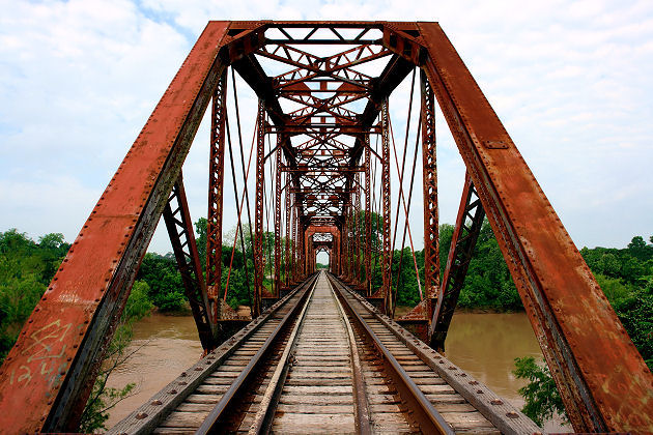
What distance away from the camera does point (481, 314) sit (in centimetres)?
3681

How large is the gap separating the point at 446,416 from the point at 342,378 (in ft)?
5.21

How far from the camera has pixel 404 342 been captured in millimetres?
5969

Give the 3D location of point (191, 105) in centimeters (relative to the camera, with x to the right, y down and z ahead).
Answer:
(-186, -154, 459)

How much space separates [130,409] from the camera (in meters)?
14.2

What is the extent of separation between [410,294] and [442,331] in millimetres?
31693

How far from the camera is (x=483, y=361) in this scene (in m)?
20.4

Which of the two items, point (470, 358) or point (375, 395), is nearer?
point (375, 395)

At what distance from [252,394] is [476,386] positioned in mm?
2484

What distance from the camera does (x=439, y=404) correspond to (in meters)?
3.44

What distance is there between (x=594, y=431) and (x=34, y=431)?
380cm

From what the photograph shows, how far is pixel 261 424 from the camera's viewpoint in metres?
2.87

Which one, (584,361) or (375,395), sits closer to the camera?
(584,361)

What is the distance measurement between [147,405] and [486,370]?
67.2ft

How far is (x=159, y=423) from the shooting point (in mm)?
2959

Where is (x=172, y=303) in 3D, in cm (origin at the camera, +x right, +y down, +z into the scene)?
(-1414, 795, 3075)

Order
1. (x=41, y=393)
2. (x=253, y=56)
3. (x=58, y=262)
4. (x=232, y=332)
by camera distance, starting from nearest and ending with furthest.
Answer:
(x=41, y=393), (x=232, y=332), (x=253, y=56), (x=58, y=262)

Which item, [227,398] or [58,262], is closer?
[227,398]

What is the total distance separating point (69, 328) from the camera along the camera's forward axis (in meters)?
2.56

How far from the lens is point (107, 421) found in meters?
13.5

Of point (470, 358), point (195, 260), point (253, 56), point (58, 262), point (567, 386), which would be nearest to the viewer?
point (567, 386)

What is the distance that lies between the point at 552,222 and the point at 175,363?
70.8 feet

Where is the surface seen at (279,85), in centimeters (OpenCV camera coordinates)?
(-160, -450, 1138)
